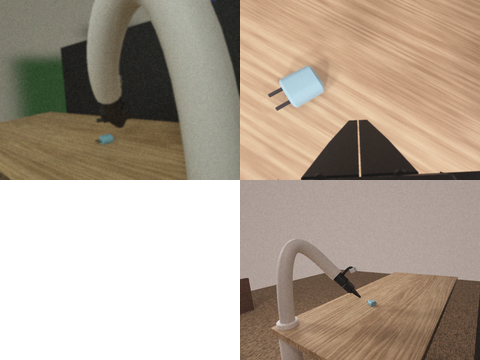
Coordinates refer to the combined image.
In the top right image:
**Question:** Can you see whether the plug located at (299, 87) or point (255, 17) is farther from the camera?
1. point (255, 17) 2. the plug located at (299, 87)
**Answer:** 1.

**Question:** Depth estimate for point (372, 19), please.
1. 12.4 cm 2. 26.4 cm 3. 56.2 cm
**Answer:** 2.

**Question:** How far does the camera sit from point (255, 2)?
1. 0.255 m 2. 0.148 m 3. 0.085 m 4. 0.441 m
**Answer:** 1.

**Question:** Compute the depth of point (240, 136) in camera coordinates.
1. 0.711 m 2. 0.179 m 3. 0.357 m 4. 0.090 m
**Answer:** 2.

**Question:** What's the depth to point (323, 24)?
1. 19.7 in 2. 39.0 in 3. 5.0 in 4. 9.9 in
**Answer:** 4.

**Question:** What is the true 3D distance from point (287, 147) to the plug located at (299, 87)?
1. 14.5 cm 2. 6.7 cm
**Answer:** 2.

